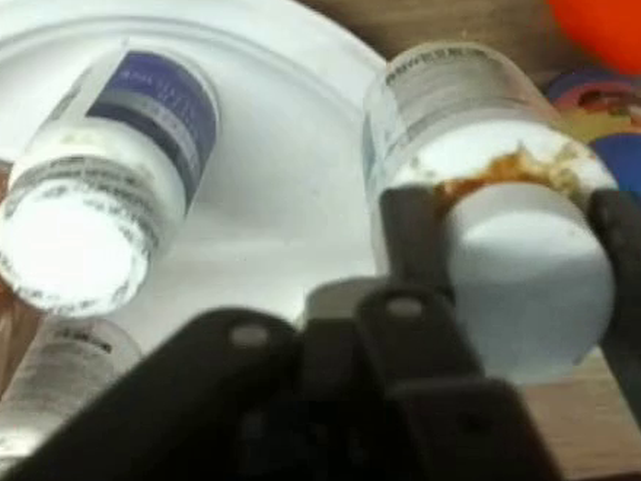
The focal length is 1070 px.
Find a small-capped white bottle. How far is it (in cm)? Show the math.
Position in the image: (112, 165)
Edges: (35, 132), (177, 229)
Span in the image = sqrt((177 - 35)**2 + (229 - 132)**2) = 172 px
Real span ~ 4.3 cm
Distance = focal length * real span / span in the image = 1070 * 4.3 / 172 = 26.8 cm
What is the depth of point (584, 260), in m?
0.154
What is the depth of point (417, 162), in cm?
17.2
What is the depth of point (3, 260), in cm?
26.1
